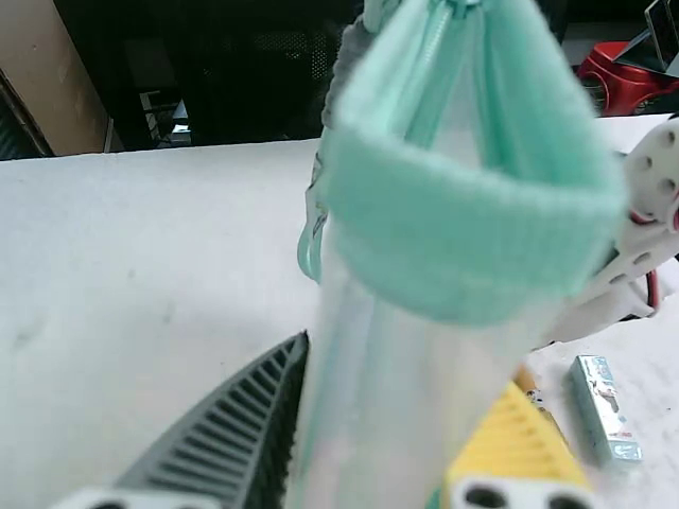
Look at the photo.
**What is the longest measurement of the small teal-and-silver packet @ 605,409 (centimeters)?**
5.7 centimeters

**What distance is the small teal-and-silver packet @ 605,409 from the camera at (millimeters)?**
243 millimeters

